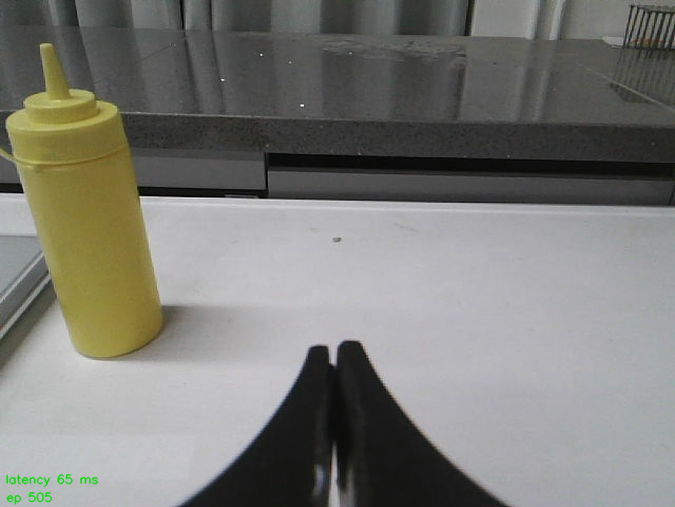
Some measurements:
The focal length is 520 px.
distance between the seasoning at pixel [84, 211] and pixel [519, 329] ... 30.8 cm
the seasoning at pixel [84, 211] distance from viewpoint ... 30.4 cm
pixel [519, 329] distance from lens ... 39.1 cm
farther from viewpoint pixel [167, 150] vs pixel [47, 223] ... pixel [167, 150]
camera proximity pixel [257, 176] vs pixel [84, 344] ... pixel [84, 344]
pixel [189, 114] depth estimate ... 54.4 cm
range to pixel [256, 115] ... 54.4 cm
